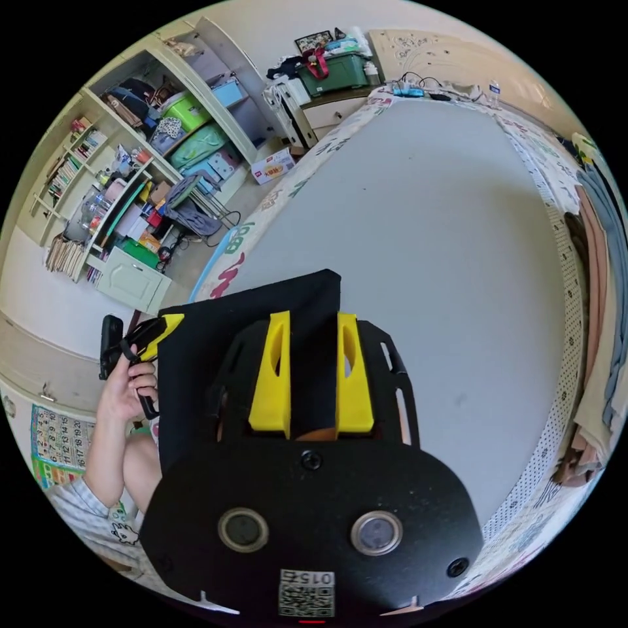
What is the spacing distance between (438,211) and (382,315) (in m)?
0.277

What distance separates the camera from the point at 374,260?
32.6cm

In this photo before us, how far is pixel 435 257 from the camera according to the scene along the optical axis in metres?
0.283

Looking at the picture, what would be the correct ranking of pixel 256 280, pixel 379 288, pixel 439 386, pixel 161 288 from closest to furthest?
1. pixel 439 386
2. pixel 379 288
3. pixel 256 280
4. pixel 161 288

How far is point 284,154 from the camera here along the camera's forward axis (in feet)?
6.121

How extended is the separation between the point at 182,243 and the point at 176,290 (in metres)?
1.113

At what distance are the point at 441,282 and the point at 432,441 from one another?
246 mm

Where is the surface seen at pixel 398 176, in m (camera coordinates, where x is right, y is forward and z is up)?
(0.221, 0.385, 0.389)

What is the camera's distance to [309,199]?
467 millimetres

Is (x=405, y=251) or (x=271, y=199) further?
(x=271, y=199)

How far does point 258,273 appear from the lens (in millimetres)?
427

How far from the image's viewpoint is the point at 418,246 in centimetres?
30.2

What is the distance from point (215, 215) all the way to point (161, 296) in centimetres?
150.4

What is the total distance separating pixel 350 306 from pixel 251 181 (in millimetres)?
3254

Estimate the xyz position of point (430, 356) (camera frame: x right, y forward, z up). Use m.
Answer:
(0.168, 0.240, -0.054)

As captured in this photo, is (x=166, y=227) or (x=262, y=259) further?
(x=166, y=227)

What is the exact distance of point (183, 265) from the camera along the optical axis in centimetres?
235.1

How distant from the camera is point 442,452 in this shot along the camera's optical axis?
179 mm

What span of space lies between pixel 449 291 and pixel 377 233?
18.2cm

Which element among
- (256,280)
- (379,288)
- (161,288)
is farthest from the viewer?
(161,288)

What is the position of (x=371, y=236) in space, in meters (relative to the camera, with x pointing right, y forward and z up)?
(0.111, 0.347, 0.170)

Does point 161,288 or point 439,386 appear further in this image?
point 161,288

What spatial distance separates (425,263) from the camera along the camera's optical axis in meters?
0.287
